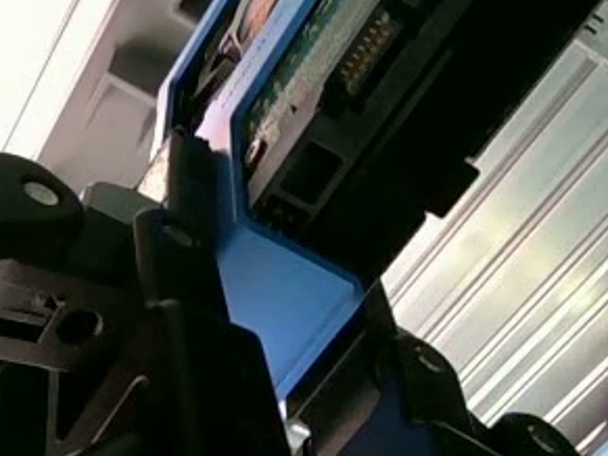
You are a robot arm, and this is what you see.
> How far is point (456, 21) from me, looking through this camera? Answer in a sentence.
The camera is separated from point (456, 21) by 0.123 metres.
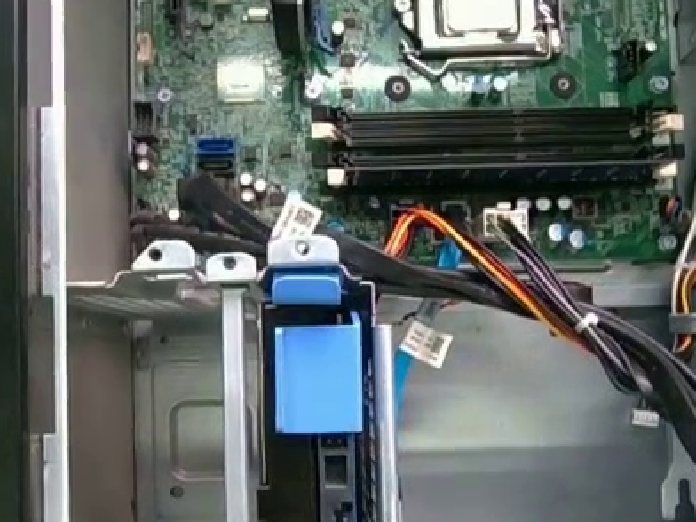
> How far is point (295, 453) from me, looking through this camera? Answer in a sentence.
The camera is separated from point (295, 453) by 0.169 metres.
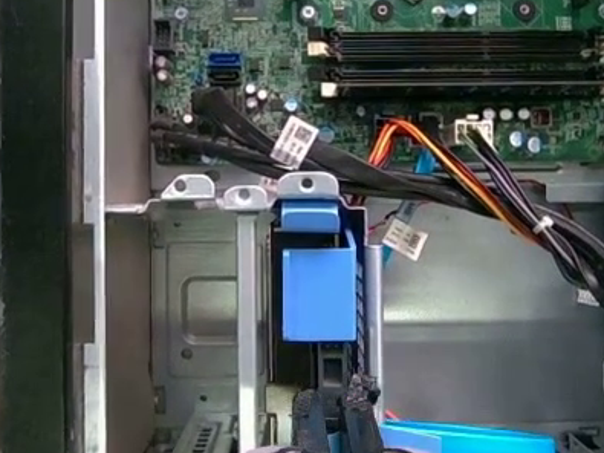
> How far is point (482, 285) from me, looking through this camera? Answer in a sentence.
The camera is separated from point (482, 285) by 0.332 metres.
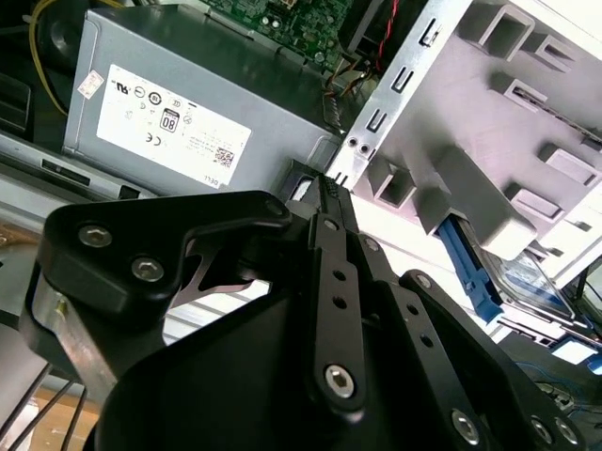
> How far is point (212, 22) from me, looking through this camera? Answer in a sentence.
The camera is separated from point (212, 22) by 0.301 metres.
